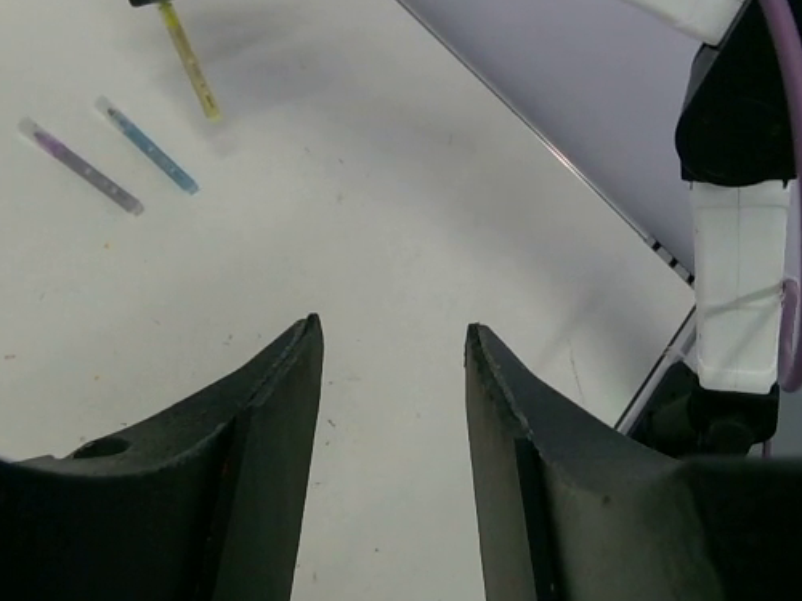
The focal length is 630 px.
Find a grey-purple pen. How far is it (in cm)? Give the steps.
Position in the image: (28, 127)
Opposite edges: (21, 123), (141, 212)
Apparent size = √((141 - 21)² + (212 - 123)²) = 149 px
Real size ≈ 12.5 cm
Depth = focal length · real size / apparent size = 630 · 12.5 / 149 = 52.9 cm
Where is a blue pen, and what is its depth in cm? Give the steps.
Position in the image: (106, 108)
Opposite edges: (98, 100), (195, 192)
Apparent size = √((195 - 98)² + (192 - 100)²) = 134 px
Real size ≈ 12.4 cm
Depth = focal length · real size / apparent size = 630 · 12.4 / 134 = 58.3 cm
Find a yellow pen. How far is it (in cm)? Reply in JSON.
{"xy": [206, 100], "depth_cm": 58.1}
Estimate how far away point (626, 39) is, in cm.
73.3
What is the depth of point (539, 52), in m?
0.81
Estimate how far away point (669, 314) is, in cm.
71.5
